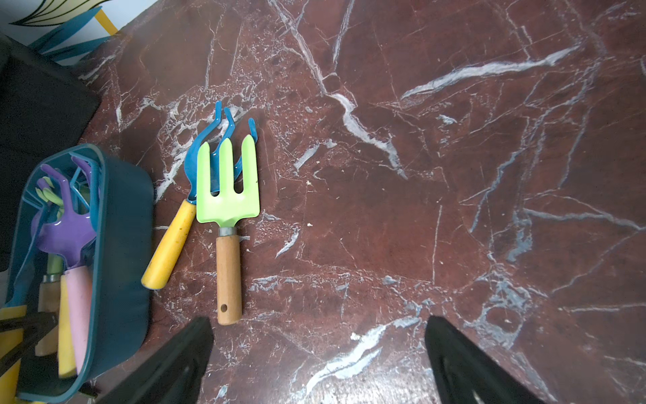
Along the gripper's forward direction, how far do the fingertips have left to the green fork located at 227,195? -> About 16.3cm
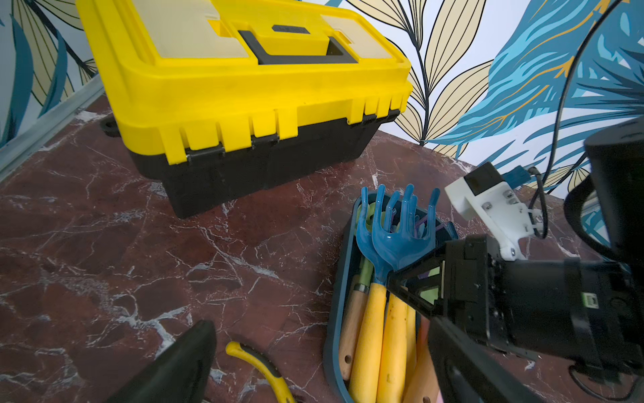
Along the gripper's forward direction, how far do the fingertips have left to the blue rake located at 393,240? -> About 15.5cm
